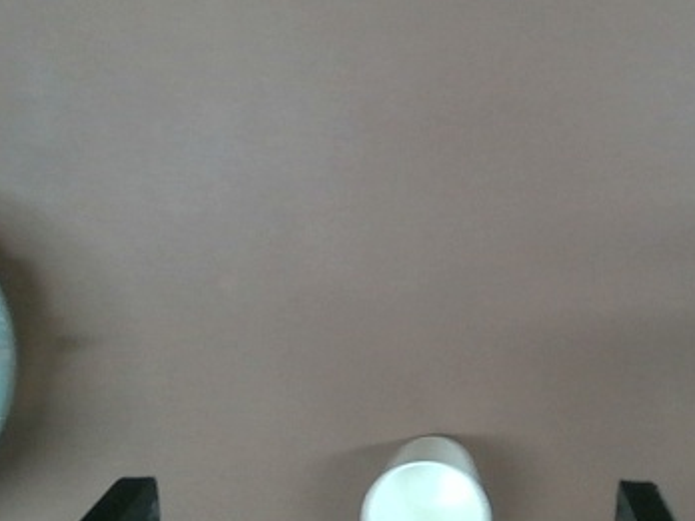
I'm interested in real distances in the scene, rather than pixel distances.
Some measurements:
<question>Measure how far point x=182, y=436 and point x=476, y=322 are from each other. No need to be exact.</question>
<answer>23 centimetres</answer>
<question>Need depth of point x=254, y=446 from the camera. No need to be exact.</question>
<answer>59 centimetres</answer>
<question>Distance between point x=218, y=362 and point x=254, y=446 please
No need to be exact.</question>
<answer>7 centimetres</answer>
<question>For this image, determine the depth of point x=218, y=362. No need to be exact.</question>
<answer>58 centimetres</answer>
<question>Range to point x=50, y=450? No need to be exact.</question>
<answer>61 centimetres</answer>
